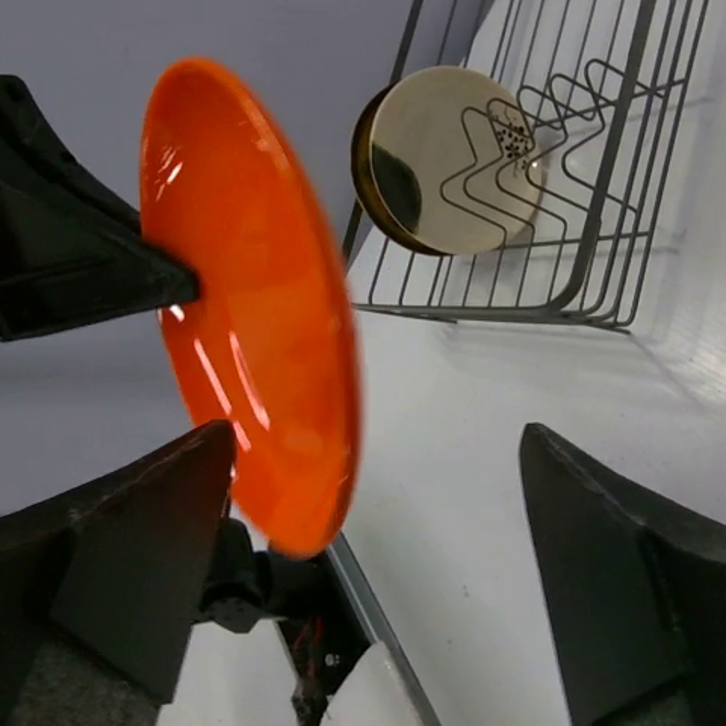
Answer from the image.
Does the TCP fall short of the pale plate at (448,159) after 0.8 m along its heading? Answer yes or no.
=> no
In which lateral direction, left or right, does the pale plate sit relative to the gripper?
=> right
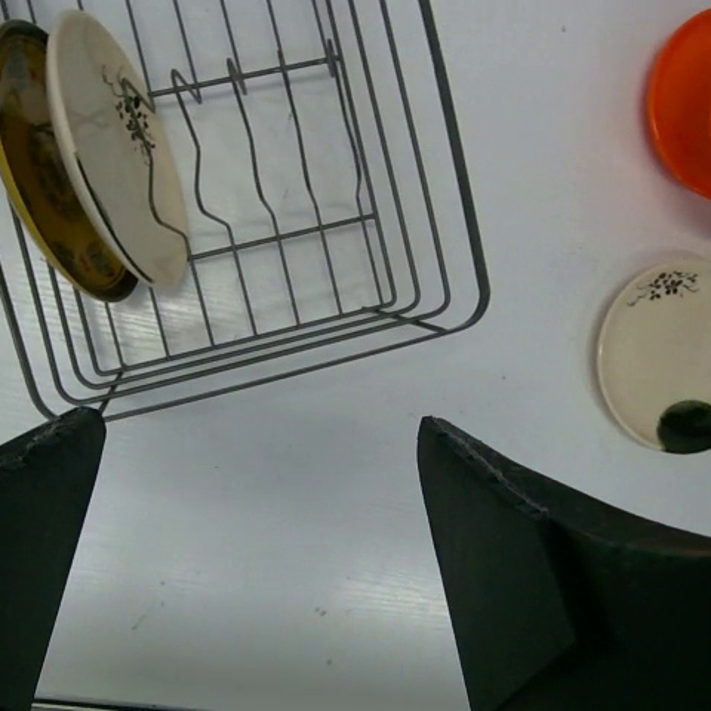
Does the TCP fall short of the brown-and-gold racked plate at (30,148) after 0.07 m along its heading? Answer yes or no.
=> yes
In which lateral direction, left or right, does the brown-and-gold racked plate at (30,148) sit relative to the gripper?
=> left
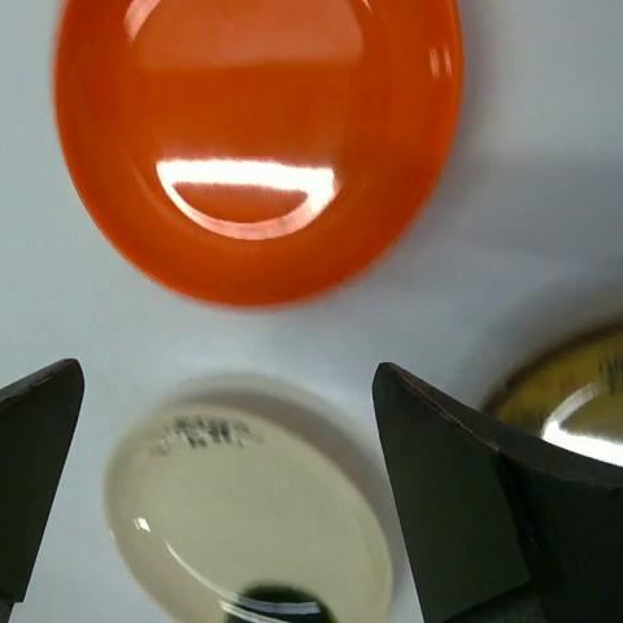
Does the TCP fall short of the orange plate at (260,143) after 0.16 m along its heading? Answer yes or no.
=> no
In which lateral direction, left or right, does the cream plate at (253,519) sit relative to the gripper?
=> right
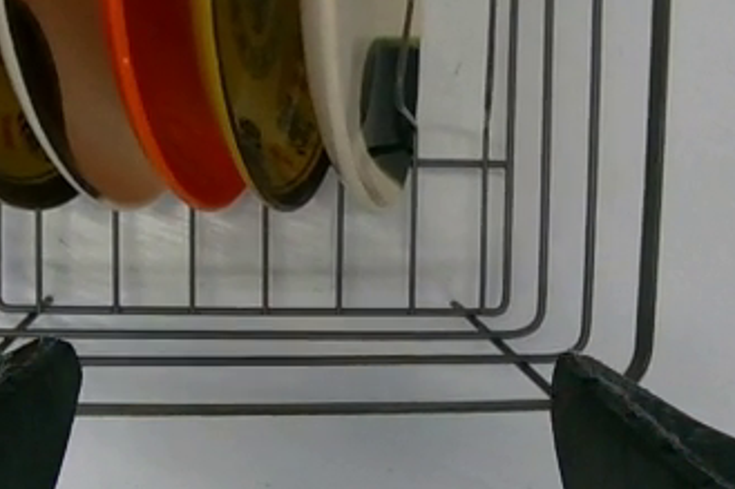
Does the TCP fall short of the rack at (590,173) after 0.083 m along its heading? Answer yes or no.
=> yes
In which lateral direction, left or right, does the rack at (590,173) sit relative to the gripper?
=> right
